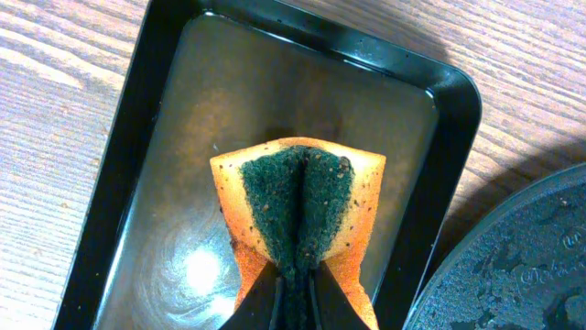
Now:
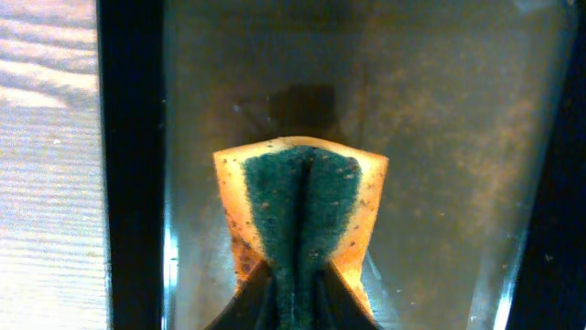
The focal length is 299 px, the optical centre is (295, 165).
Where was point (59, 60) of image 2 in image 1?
[89, 55]
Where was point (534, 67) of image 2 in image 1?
[413, 141]
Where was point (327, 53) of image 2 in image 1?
[282, 99]
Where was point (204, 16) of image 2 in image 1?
[204, 54]
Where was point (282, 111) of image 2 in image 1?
[243, 130]
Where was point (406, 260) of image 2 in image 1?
hidden
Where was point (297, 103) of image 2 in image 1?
[254, 127]
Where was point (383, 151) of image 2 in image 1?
hidden
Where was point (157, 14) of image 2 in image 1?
[173, 44]
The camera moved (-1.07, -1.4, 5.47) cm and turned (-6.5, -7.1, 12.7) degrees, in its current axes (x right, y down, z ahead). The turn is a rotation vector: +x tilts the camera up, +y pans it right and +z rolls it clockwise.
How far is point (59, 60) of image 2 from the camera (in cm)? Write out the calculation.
Match in image 1: (89, 55)
Lens distortion: small
Corrected for the turn = (89, 55) rotated by (6.5, 7.1, -12.7) degrees = (111, 69)
Disparity in x = 111 - 59 = 52 px
Pixels from centre = 111 - 295 = -184 px
Depth = (focal length * move right - pixels from centre * move ahead) / disparity = (299 * (-1.07) - (-184) * 5.47) / 52 = (-319.93 - (-1006.48)) / 52 = 686.55 / 52 = 13.2 cm
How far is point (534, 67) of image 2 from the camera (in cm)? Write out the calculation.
Match in image 1: (413, 141)
Lens distortion: small
Corrected for the turn = (413, 141) rotated by (6.5, 7.1, -12.7) degrees = (448, 72)
Disparity in x = 448 - 534 = -86 px
Pixels from centre = 448 - 295 = 153 px
Depth = (focal length * move right - pixels from centre * move ahead) / disparity = (299 * (-1.07) - 153 * 5.47) / (-86) = (-319.93 - 836.91) / (-86) = -1156.84 / (-86) = 13.5 cm
